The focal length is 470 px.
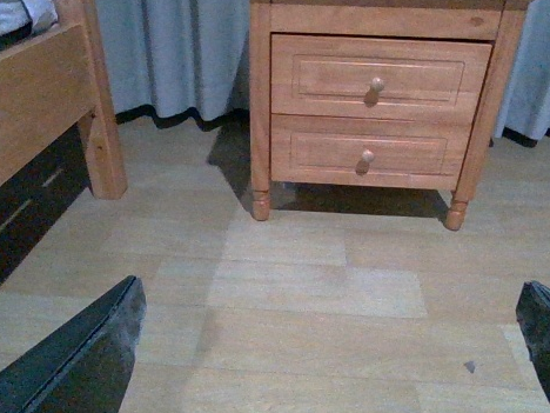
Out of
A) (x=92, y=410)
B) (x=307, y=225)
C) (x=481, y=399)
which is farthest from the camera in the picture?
(x=307, y=225)

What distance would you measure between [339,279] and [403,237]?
197 millimetres

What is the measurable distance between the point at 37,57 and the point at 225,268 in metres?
0.47

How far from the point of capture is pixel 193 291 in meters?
0.83

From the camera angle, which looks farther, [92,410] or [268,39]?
[268,39]

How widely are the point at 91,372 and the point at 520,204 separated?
1.16 metres

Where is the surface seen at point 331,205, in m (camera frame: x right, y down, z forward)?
(0.130, -0.003, 1.067)

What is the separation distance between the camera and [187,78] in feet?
4.11

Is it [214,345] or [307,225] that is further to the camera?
[307,225]

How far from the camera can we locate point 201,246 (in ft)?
3.07

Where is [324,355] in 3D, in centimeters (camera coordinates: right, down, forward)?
(7.5, 22.5, 70.7)

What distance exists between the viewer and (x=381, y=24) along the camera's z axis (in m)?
0.75

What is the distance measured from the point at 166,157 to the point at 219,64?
28.1 cm

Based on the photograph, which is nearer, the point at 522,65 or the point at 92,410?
the point at 92,410

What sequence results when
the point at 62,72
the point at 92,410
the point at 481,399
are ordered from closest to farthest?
the point at 92,410 → the point at 481,399 → the point at 62,72

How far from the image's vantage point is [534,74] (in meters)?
1.19

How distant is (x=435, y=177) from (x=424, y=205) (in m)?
0.19

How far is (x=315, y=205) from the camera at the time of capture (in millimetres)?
1066

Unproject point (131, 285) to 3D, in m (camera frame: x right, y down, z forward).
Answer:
(-0.029, 0.016, 0.095)

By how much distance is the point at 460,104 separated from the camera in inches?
32.10

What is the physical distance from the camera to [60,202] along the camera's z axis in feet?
3.39

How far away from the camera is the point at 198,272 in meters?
0.87

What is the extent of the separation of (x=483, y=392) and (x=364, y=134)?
0.47m
